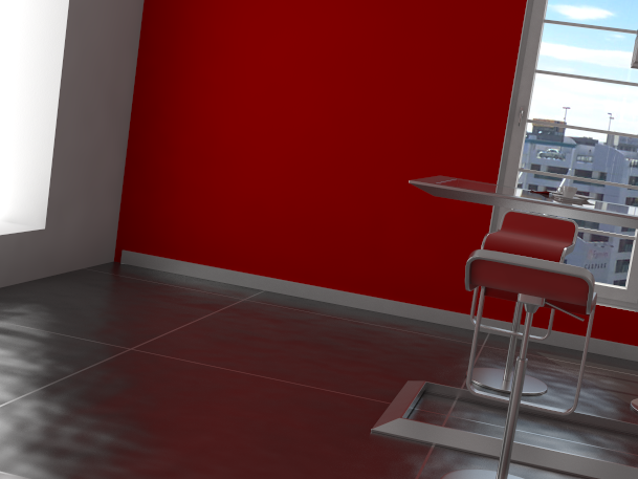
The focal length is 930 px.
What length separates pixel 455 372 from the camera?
4.73 meters

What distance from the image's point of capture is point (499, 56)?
5.65 metres

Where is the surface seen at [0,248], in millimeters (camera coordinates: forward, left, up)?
(5187, 1731, -51)

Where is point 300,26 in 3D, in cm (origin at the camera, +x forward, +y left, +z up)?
(597, 12, 136)

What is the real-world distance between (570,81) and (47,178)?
10.5 feet

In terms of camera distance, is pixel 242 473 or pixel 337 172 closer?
pixel 242 473

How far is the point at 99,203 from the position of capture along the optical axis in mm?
6144

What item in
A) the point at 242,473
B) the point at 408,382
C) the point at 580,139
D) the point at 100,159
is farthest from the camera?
the point at 100,159

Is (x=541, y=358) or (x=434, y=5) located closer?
(x=541, y=358)

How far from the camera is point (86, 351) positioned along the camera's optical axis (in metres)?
4.24

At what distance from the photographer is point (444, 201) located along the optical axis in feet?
19.1

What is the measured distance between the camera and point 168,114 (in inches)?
247

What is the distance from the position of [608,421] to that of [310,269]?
250 centimetres

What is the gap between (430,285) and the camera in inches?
232

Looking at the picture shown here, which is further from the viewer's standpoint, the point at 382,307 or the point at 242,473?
the point at 382,307

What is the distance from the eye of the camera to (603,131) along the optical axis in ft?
18.5

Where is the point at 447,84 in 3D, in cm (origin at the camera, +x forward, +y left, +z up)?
(575, -80, 97)

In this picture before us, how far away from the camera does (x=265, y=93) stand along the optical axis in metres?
6.08

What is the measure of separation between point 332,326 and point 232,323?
61 centimetres

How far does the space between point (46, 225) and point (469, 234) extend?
101 inches

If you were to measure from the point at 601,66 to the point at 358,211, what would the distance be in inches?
69.3

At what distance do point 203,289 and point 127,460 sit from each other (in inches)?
114

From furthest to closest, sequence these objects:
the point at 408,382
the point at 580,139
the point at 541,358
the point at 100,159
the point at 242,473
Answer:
the point at 100,159
the point at 580,139
the point at 541,358
the point at 408,382
the point at 242,473
